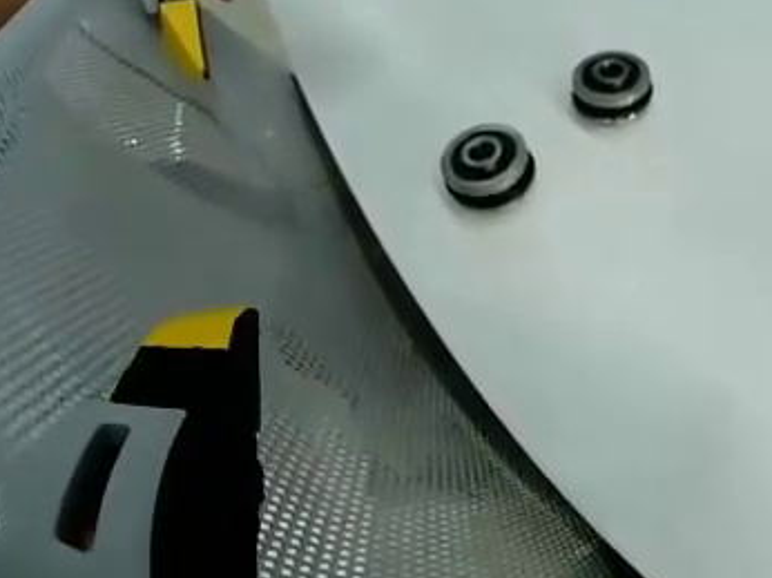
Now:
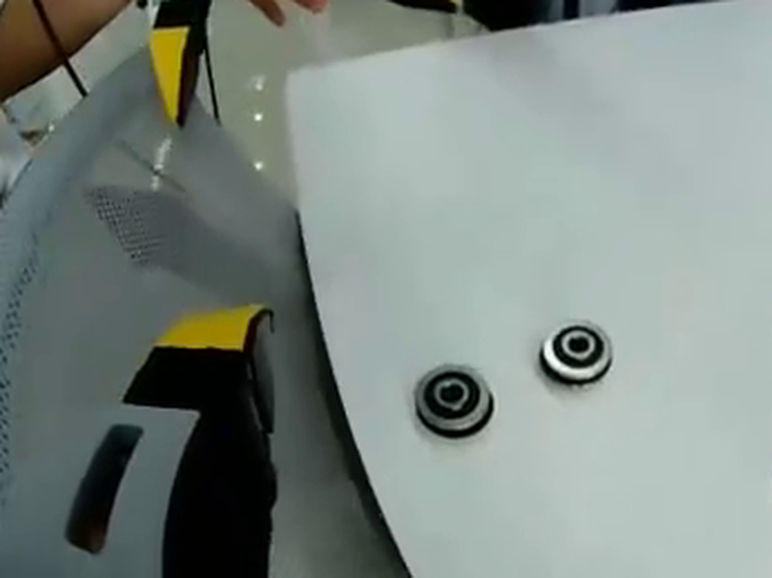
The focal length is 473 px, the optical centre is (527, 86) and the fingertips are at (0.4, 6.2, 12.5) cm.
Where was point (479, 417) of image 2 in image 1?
[517, 175]
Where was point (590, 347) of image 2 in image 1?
[624, 72]
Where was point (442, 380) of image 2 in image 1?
[470, 141]
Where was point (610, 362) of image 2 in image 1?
[650, 89]
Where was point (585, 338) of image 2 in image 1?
[618, 64]
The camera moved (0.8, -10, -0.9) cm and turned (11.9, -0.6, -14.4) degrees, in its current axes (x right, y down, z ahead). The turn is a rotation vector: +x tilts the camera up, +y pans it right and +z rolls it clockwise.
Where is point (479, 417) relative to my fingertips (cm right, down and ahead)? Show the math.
Same point in image 1: (517, 175)
Lens distortion: too large to triangulate
Depth ~ 20.8 cm
Right of the camera ~ -2.6 cm
Down from the camera ~ 17.8 cm
Offset = (right, down, depth) - fingertips = (-2.6, 17.8, 20.8) - (0.4, 6.2, 12.5) = (-3.0, 11.6, 8.3) cm
Between the fingers? no
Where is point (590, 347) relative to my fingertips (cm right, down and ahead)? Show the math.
Same point in image 1: (624, 72)
Lens distortion: too large to triangulate
Depth ~ 24.7 cm
Right of the camera ~ 3.7 cm
Down from the camera ~ 15.4 cm
Offset = (right, down, depth) - fingertips = (3.7, 15.4, 24.7) - (0.4, 6.2, 12.5) = (3.3, 9.2, 12.2) cm
Between the fingers? no
